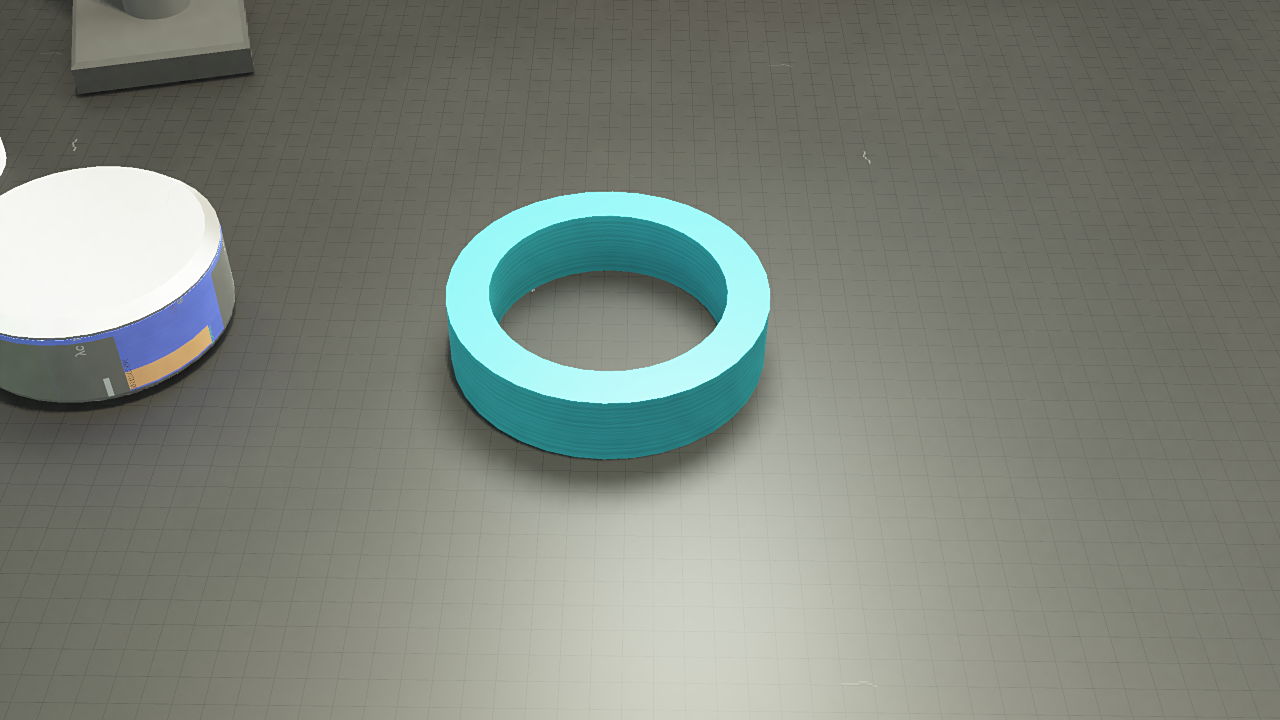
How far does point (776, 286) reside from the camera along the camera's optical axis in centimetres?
49.3

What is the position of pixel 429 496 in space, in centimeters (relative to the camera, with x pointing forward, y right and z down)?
(42.1, -6.2, 4.0)

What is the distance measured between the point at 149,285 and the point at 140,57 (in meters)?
0.172

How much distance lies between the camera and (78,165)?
53.8cm

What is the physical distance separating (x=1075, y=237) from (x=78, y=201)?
344mm

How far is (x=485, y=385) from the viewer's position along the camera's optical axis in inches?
17.08

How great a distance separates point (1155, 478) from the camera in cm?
43.1

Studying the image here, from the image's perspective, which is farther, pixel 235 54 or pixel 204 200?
pixel 235 54

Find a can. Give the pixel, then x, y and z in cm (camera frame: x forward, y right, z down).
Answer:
(107, 283), at (43.5, -16.2, -2.3)

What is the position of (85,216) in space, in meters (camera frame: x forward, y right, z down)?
(0.459, -0.178, -0.046)

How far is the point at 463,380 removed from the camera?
447 millimetres

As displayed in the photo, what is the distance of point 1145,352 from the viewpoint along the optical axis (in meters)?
0.472

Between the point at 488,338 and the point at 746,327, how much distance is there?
0.261 ft

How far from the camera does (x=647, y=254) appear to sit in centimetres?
49.0

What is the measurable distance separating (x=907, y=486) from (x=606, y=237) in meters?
0.136

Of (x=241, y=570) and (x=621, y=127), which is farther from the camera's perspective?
(x=621, y=127)

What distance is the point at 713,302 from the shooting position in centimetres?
47.8
